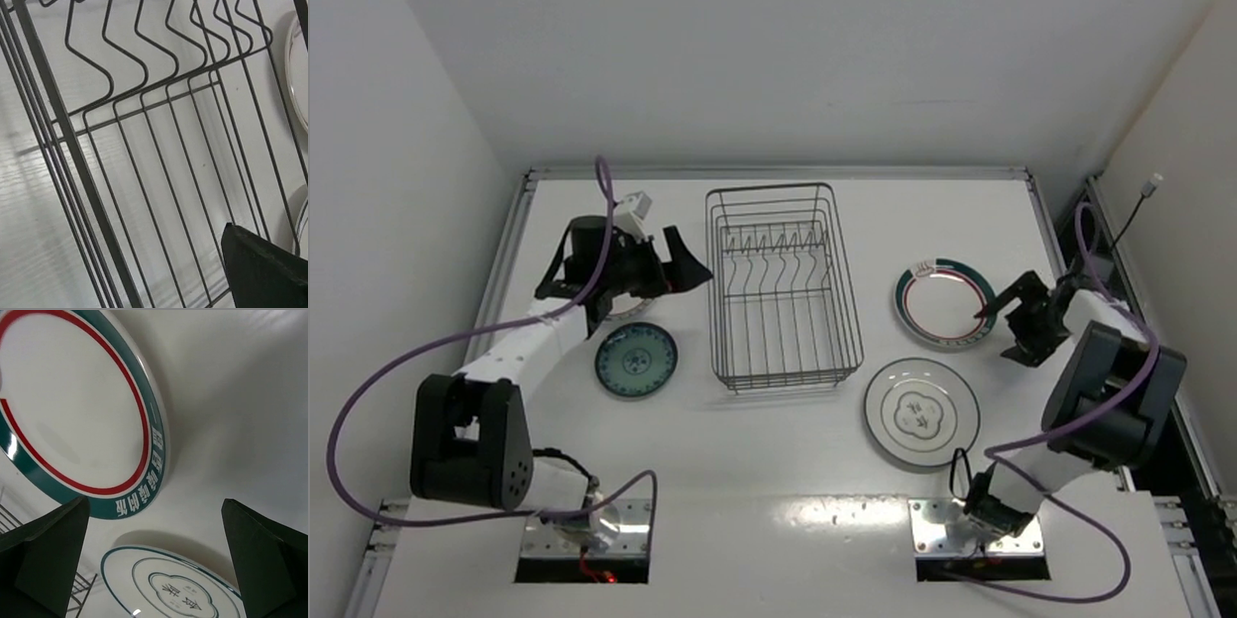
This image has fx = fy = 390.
**How far from the camera would you say pixel [28, 268] is? Answer in a sentence.**
It's about 275 mm away.

**How far are pixel [70, 61] and pixel [28, 268] from each other? Tell me briefly.**
Close to 169 mm.

**What is the depth value of pixel [284, 164]? Tell me briefly.**
489 mm from the camera.

**What is the depth value of pixel [245, 117]? Answer in a sentence.**
It's roughly 454 mm from the lens.

